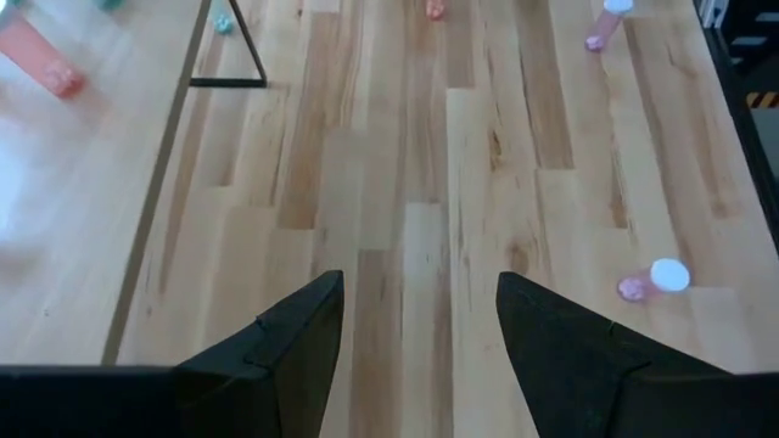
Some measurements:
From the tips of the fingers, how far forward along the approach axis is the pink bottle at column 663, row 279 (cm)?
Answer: About 18.0 cm.
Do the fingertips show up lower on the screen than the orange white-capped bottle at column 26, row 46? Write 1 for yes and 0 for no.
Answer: 1.
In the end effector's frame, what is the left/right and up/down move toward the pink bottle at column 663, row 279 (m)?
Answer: 0.204 m to the right / 0.092 m down.
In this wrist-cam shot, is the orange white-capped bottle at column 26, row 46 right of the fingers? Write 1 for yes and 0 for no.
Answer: 0
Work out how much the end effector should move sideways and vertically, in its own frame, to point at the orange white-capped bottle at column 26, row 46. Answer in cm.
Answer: 23.4 cm to the left / 7.5 cm up.
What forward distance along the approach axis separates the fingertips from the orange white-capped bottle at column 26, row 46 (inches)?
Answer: About 6.4 in.
